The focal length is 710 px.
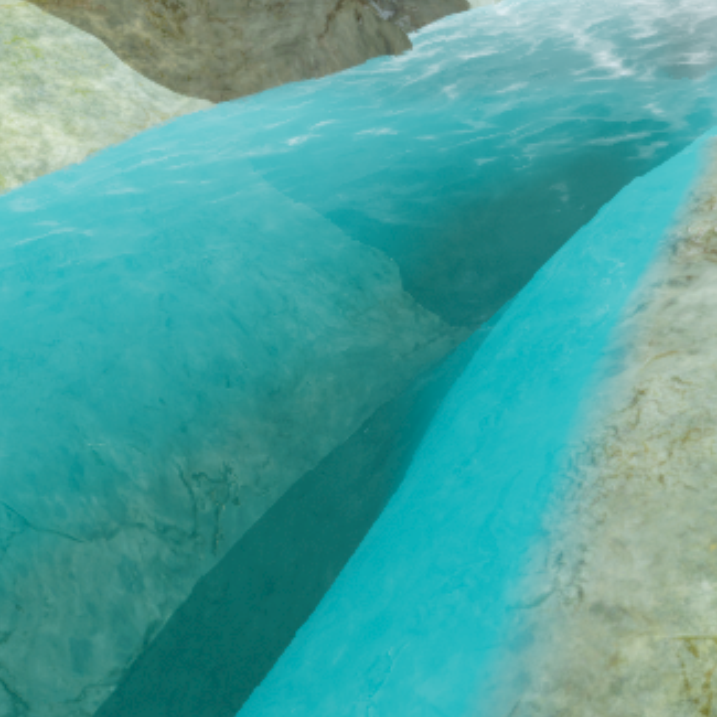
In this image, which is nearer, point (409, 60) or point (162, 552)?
point (162, 552)

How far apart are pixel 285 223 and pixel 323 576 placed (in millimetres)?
8267

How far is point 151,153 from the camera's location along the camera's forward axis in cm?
1688

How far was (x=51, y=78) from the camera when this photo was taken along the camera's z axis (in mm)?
17457

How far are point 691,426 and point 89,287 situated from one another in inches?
470

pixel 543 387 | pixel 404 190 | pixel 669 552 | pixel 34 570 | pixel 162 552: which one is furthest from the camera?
pixel 404 190

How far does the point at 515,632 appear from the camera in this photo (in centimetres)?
500

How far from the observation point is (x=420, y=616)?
5.82m

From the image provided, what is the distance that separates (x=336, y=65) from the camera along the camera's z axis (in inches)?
741

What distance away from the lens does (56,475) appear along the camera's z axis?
1333 cm

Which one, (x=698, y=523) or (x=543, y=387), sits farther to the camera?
(x=543, y=387)

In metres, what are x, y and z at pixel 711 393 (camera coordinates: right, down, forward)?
(3.07, 0.31, 5.77)

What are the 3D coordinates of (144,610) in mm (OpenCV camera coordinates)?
(-3531, 4260, 13742)

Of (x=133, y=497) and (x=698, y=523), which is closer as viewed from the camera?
(x=698, y=523)

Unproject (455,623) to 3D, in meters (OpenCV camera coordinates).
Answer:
(0.77, 1.94, 5.47)

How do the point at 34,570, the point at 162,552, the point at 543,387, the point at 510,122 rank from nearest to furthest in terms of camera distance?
the point at 543,387 → the point at 34,570 → the point at 162,552 → the point at 510,122

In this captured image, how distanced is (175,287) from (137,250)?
44.0 inches

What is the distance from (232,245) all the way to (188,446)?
4426mm

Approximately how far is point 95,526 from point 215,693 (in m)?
3.46

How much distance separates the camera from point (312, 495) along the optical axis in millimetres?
13910

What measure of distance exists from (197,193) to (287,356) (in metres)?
4.48

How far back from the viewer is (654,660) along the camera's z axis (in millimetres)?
4214

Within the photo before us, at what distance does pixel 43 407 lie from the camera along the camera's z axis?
13503mm
